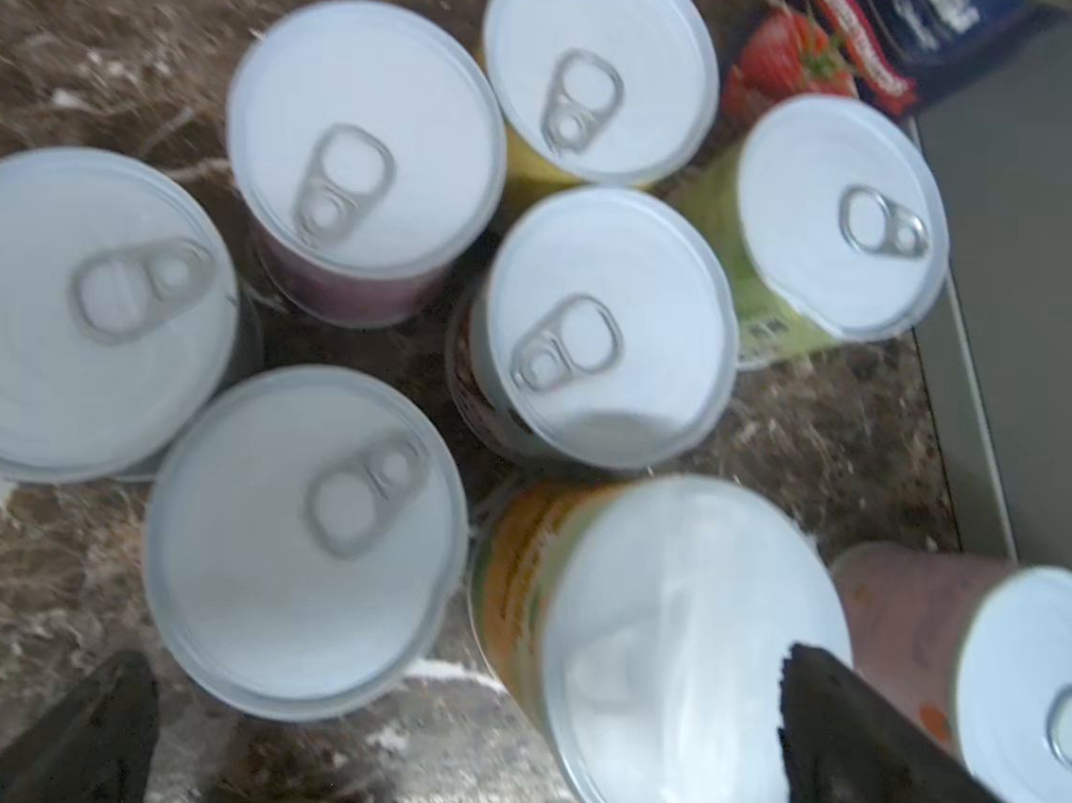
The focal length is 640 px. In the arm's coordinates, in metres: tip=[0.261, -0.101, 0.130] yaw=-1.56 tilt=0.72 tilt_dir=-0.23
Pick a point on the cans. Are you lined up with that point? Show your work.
Cans: pixel (361, 154)
Going straight down, the gripper lands at: (406, 614)
Error right in the picture ≈ -0.015 m
Error up in the picture ≈ 0.110 m
Picture right, in the arm's axes = (cos(yaw), sin(yaw)) = (cos(-1.56), sin(-1.56)) = (0.011, -1.000)
Picture up, in the arm's axes = (-sin(yaw), cos(yaw)) = (1.000, 0.011)
Move = error right × picture right + error up × picture up = -0.015 × (0.011, -1.000) + 0.110 × (1.000, 0.011) = (0.110, 0.016) m
New position = tip + move = (0.261, -0.101) + (0.110, 0.016) = (0.371, -0.085) m
Length of the move = √(0.110² + 0.016²) = 0.111 m
Lined up (within 0.02 m)? 0.111 ≥ 0.02, so no
